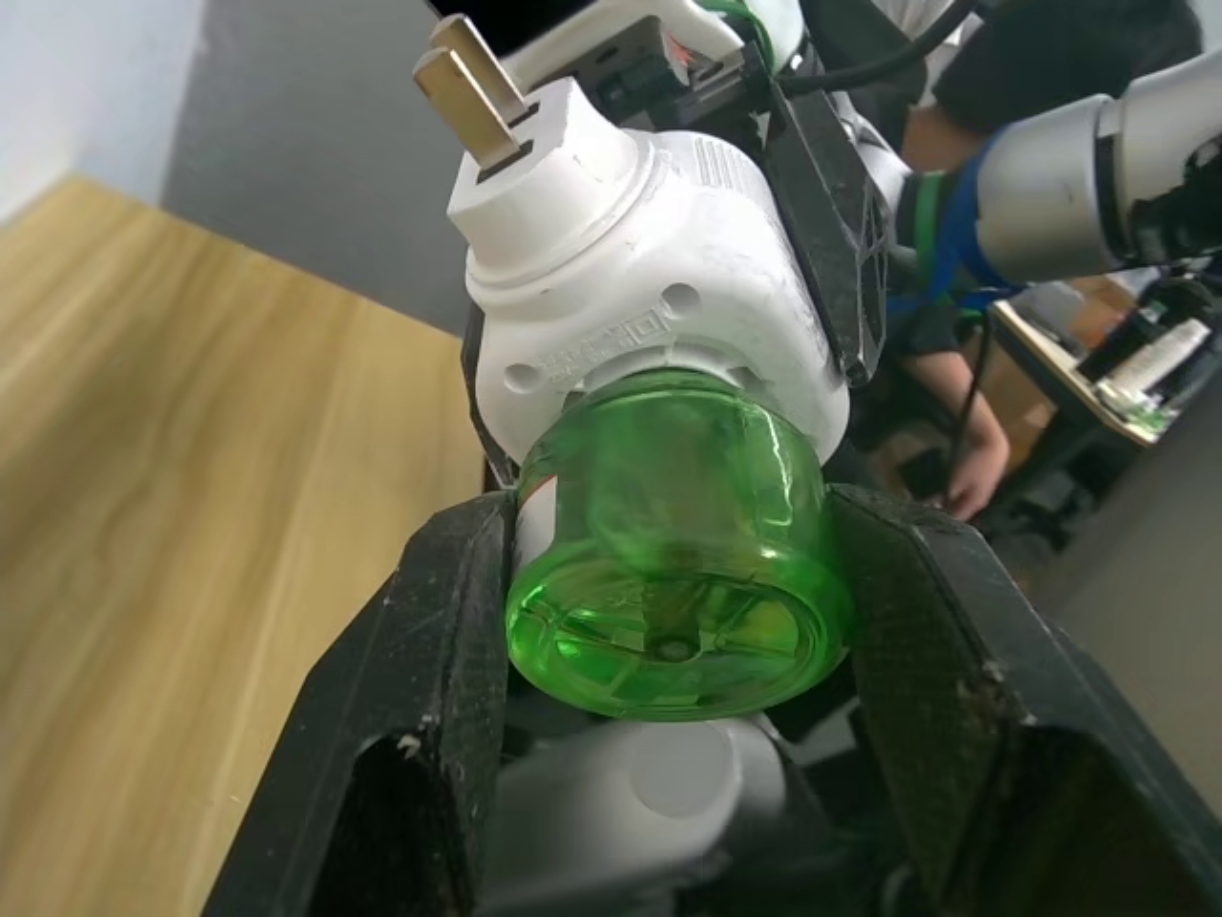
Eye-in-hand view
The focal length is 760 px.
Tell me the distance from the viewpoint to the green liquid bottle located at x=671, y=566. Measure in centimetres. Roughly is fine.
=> About 8 centimetres.
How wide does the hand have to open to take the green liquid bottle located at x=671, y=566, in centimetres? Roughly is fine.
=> It's about 4 centimetres across.
